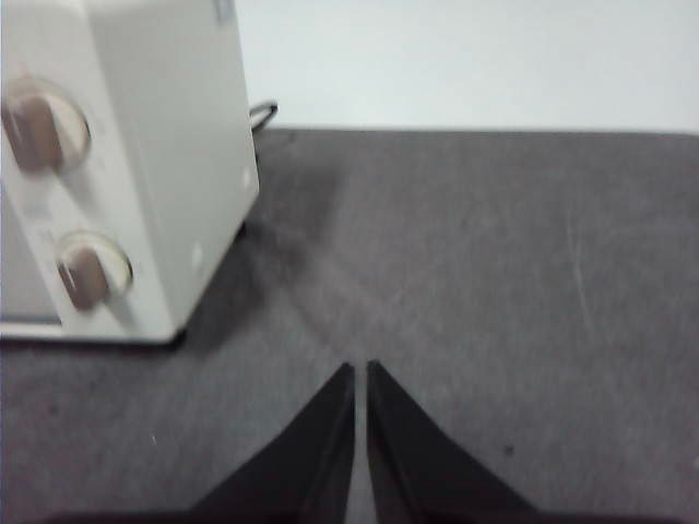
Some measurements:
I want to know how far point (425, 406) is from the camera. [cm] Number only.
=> 27.2
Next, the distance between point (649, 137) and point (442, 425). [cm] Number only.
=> 57.3
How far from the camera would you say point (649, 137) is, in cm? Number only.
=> 65.0
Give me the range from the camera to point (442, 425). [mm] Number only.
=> 261
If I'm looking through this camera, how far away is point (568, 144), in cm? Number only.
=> 62.3
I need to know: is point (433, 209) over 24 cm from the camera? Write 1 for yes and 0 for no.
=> 1
